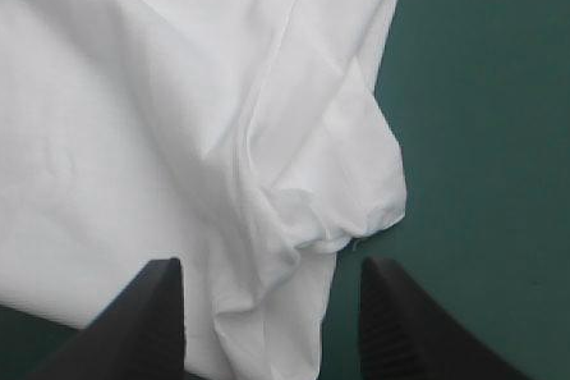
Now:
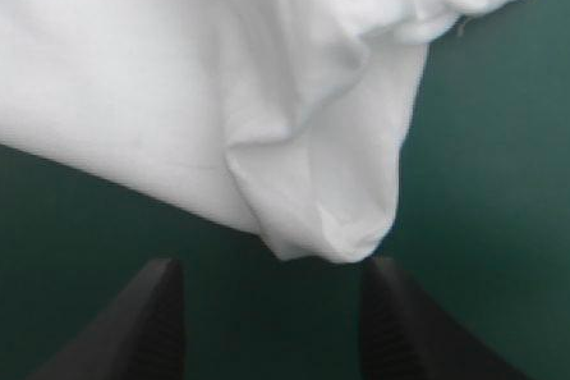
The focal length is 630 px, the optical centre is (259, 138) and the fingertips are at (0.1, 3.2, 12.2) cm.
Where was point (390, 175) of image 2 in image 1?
[315, 341]
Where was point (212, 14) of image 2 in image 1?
[206, 234]
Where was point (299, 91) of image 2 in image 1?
[260, 278]
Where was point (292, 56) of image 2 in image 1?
[256, 259]
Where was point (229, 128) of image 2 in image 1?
[215, 304]
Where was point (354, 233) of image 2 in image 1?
out of view
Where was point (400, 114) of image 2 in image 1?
[320, 299]
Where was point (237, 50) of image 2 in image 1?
[220, 256]
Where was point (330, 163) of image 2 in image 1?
[277, 333]
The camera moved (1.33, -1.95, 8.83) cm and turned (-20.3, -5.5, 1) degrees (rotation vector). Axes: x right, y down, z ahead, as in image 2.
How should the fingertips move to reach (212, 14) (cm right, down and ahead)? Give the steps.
Match in image 1: (206, 234)
Lens distortion: small
With the camera's turn undone = (206, 234) rotated by (20.3, 5.5, -1) degrees = (267, 9)
Disparity in x = 267 - 212 = 55 px
Pixels from centre = 267 - 259 = 8 px
Depth = (focal length * move right - pixels from centre * move ahead) / disparity = (630 * 1.33 - 8 * 8.83) / 55 = (837.9 - 70.64) / 55 = 767.26 / 55 = 14.0 cm
Right of the camera = (x - centre x) * depth / focal length = (212 - 259) * 14.0 / 630 = -1.0 cm
Down from the camera = (y - centre y) * depth / focal length = (14 - 138) * 14.0 / 630 = -2.8 cm
From the fingertips = (right, down, depth) - fingertips = (-1.0, -2.8, 14.0) - (0.1, 3.2, 12.2) = (-1.1, -6.0, 1.8) cm
Between the fingers? no
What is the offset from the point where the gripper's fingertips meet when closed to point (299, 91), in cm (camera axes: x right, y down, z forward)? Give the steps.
Match in image 1: (260, 278)
Lens distortion: small
With the camera's turn undone = (260, 278) rotated by (20.3, 5.5, -1) degrees = (321, 51)
Disparity in y = 51 - 91 = -40 px
Pixels from centre = 51 - 138 = -87 px
Depth = (focal length * move down - pixels from centre * move ahead) / disparity = (630 * (-1.95) - (-87) * 8.83) / (-40) = (-1228.5 - (-768.21)) / (-40) = -460.29 / (-40) = 11.5 cm
Right of the camera = (x - centre x) * depth / focal length = (299 - 259) * 11.5 / 630 = 0.7 cm
Down from the camera = (y - centre y) * depth / focal length = (91 - 138) * 11.5 / 630 = -0.9 cm
From the fingertips = (right, down, depth) - fingertips = (0.7, -0.9, 11.5) - (0.1, 3.2, 12.2) = (0.6, -4.1, -0.7) cm
Between the fingers? no
